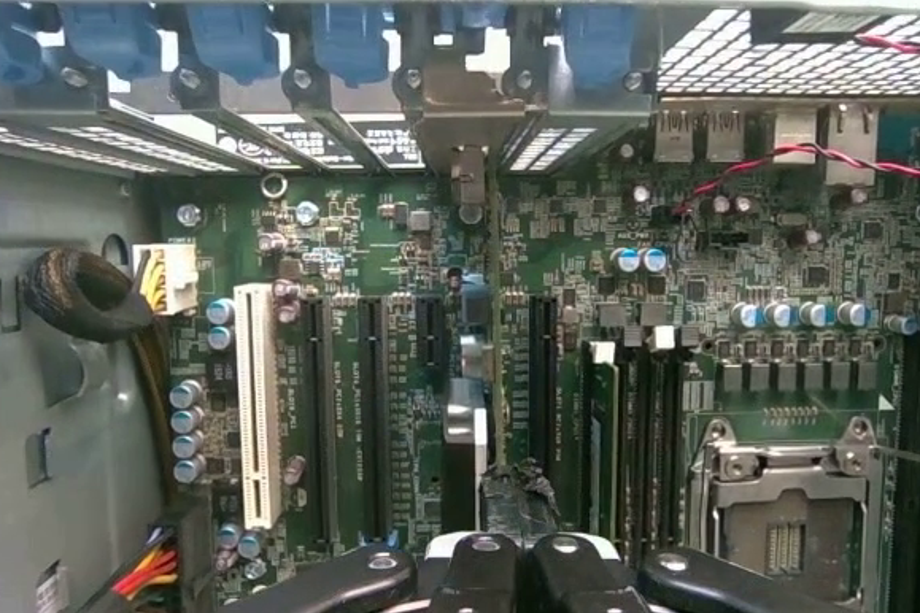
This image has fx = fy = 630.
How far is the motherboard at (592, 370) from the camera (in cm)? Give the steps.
True size ≈ 27.3 cm
Edges: (174, 361), (902, 378)
Size in pixels = √((902 − 174)² + (378 − 361)²) = 728 px
Depth = focal length × true size / size in pixels = 630 × 27.3 / 728 = 23.6 cm
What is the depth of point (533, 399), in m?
0.23
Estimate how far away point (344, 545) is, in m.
0.23
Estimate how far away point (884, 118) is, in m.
0.22
